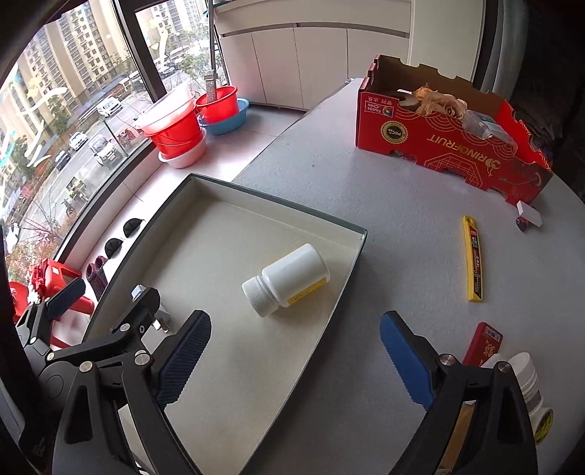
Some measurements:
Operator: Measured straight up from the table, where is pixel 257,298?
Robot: 3.7 cm
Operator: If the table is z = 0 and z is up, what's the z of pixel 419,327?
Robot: 0.0 cm
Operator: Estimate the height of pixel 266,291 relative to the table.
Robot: 3.7 cm
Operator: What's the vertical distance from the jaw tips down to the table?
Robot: 5.8 cm
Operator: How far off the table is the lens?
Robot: 18.8 cm
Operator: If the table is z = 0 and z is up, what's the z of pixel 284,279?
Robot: 4.0 cm
